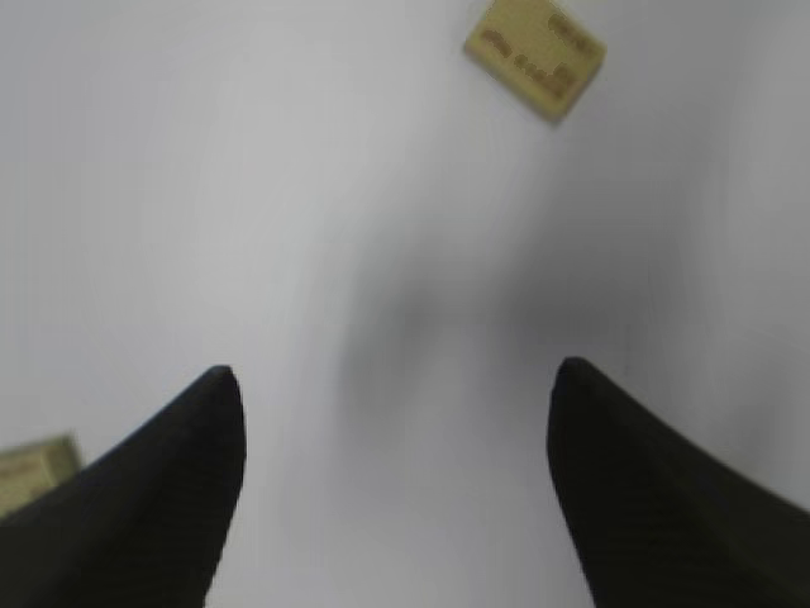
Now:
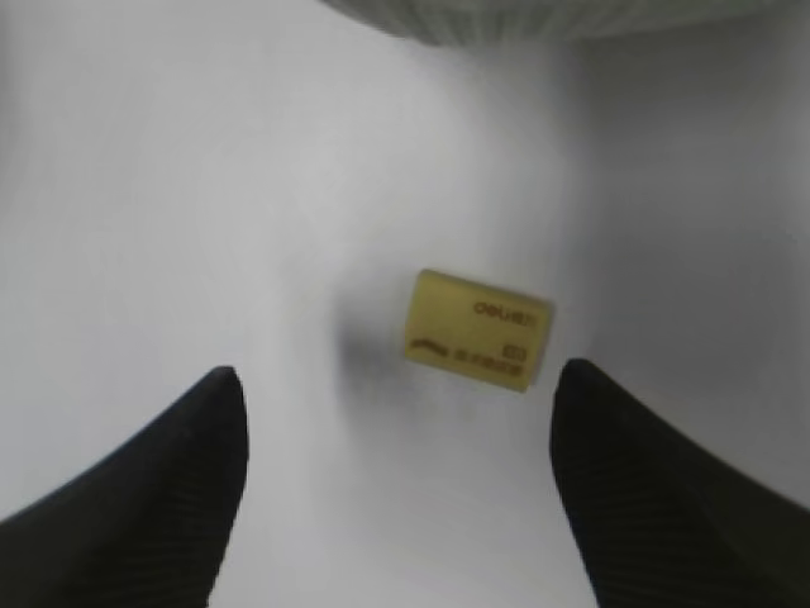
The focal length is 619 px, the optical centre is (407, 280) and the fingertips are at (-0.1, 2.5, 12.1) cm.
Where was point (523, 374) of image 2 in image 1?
[563, 99]
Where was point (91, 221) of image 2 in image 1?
out of view
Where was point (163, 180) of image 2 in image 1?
out of view
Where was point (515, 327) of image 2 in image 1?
[574, 54]
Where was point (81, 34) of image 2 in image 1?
out of view
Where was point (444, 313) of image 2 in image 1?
[522, 14]
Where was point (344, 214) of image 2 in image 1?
out of view
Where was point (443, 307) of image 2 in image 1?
[522, 9]
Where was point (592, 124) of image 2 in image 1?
out of view
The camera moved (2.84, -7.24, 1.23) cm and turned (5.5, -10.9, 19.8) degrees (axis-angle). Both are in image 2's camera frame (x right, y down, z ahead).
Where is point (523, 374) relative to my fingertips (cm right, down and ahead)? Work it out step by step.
Match in image 1: (563, 99)
Lens distortion: small
Corrected for the turn = (563, 99) rotated by (-5.5, 10.9, -19.8) degrees = (623, 89)
Parallax in y = 89 - 374 = -285 px
Pixels from centre = 89 - 280 = -191 px
Depth = (focal length * move down - pixels from centre * move ahead) / parallax = (619 * (-7.24) - (-191) * 1.23) / (-285) = (-4481.56 - (-234.93)) / (-285) = -4246.63 / (-285) = 14.9 cm
Right of the camera = (x - centre x) * depth / focal length = (523 - 407) * 14.9 / 619 = 2.8 cm
Down from the camera = (y - centre y) * depth / focal length = (374 - 280) * 14.9 / 619 = 2.3 cm
Offset = (right, down, depth) - fingertips = (2.8, 2.3, 14.9) - (-0.1, 2.5, 12.1) = (2.9, -0.2, 2.8) cm
Would closing now pinch that exact spot? no
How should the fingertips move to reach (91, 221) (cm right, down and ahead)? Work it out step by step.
Match in image 1: out of view, so can't triangulate
Depth by eye ≈ 16.3 cm
Right of the camera = (x - centre x) * depth / focal length = (91 - 407) * 16.3 / 619 = -8.3 cm
Down from the camera = (y - centre y) * depth / focal length = (221 - 280) * 16.3 / 619 = -1.6 cm
Offset = (right, down, depth) - fingertips = (-8.3, -1.6, 16.3) - (-0.1, 2.5, 12.1) = (-8.2, -4.1, 4.2) cm
Would closing now pinch that exact spot? no
